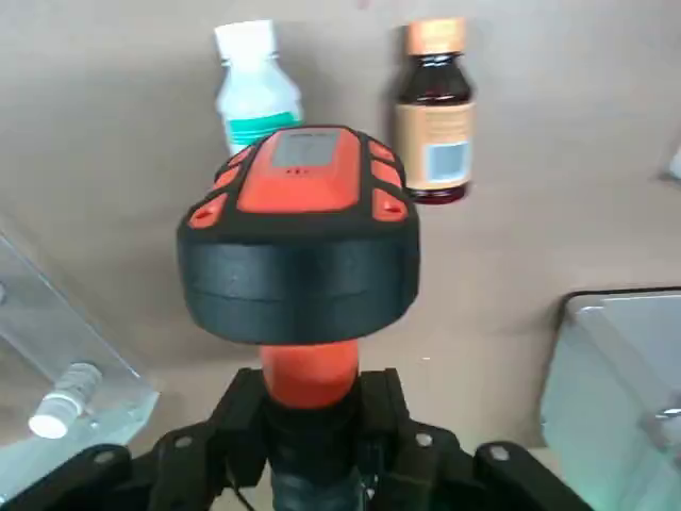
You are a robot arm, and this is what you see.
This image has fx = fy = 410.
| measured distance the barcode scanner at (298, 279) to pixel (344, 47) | 206mm |
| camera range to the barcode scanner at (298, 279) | 81mm |
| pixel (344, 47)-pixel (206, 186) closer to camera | pixel (344, 47) |
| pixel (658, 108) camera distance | 262mm |
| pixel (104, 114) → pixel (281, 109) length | 125mm |
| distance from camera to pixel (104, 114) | 259mm |
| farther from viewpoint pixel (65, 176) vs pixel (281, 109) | pixel (65, 176) |
